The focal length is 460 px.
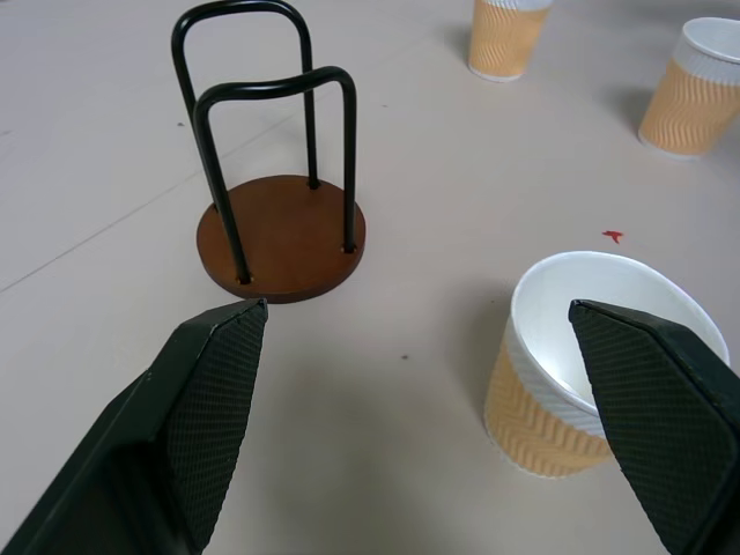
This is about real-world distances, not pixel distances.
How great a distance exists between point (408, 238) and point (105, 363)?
0.192 meters

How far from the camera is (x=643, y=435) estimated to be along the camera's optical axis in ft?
0.250

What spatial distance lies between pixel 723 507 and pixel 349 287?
0.227 m

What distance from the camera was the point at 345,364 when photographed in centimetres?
24.4

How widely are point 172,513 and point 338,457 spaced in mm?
155

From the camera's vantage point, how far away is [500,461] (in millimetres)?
212

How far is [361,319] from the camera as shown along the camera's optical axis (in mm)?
263

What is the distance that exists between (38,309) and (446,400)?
239mm

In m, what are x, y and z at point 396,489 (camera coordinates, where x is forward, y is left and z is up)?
(0.202, -0.011, -0.094)

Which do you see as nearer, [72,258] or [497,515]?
[497,515]

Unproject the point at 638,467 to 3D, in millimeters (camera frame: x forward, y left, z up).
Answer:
(78, -46, -33)

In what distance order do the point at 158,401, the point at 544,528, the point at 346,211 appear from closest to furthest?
the point at 158,401 → the point at 544,528 → the point at 346,211

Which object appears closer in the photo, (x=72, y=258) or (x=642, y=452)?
(x=642, y=452)

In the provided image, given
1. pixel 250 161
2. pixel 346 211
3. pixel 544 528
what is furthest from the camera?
pixel 250 161

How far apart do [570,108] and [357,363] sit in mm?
322

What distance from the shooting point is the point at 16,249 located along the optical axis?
0.955ft

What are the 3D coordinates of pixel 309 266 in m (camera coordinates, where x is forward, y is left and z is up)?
(0.267, 0.036, 0.008)

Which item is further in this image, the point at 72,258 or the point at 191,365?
the point at 72,258

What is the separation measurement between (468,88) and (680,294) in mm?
318

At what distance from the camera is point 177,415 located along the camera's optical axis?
0.200 feet

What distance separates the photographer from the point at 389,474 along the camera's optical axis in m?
0.206

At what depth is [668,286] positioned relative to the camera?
170 millimetres

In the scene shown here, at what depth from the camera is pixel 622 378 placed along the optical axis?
84 mm
